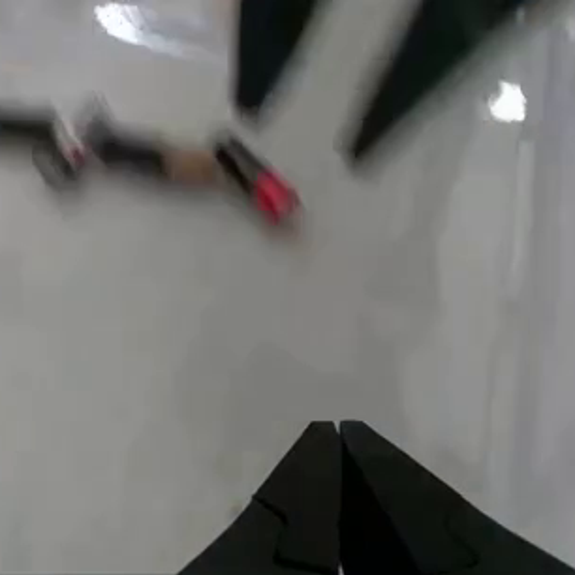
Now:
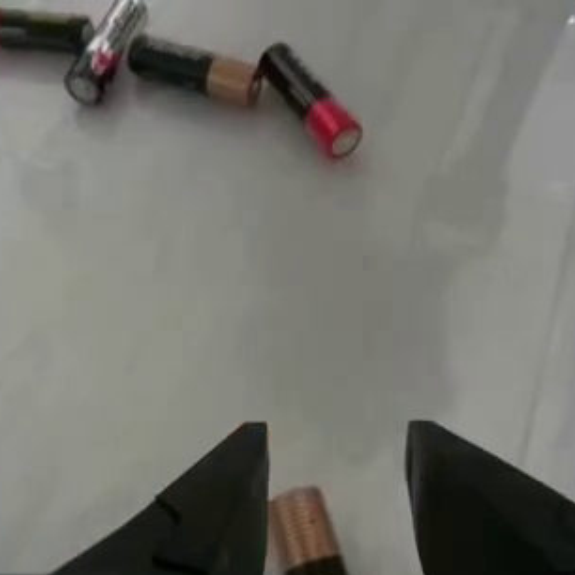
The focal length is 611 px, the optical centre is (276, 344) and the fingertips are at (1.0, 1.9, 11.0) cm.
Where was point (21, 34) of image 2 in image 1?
out of view
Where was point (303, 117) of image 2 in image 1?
[252, 200]
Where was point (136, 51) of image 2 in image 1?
[103, 144]
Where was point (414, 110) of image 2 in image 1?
[351, 194]
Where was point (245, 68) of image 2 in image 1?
[201, 158]
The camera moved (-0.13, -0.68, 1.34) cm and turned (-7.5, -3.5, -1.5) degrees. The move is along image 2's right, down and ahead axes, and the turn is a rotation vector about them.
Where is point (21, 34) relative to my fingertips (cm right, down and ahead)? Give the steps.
Match in image 1: out of view, so can't triangulate
Depth ≈ 22.4 cm
Right of the camera ≈ -9.5 cm
Down from the camera ≈ -11.5 cm
From the fingertips = (right, down, depth) - fingertips = (-9.5, -11.5, 22.4) - (1.0, 1.9, 11.0) = (-10.5, -13.4, 11.4) cm
Between the fingers? no
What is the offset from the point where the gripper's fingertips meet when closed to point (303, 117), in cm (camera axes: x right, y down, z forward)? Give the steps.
Match in image 1: (252, 200)
Lens distortion: small
With the camera's turn undone = (252, 200) rotated by (7.5, 3.5, 1.5) degrees = (294, 112)
Disparity in x = 294 - 303 = -9 px, too small to triangulate
Depth ≈ 20.6 cm
Right of the camera = (x - centre x) · depth / focal length = (303 - 276) · 20.6 / 611 = 0.9 cm
Down from the camera = (y - centre y) · depth / focal length = (117 - 344) · 20.6 / 611 = -7.7 cm
From the fingertips = (right, down, depth) - fingertips = (0.9, -7.7, 20.6) - (1.0, 1.9, 11.0) = (-0.1, -9.6, 9.6) cm
Between the fingers? no
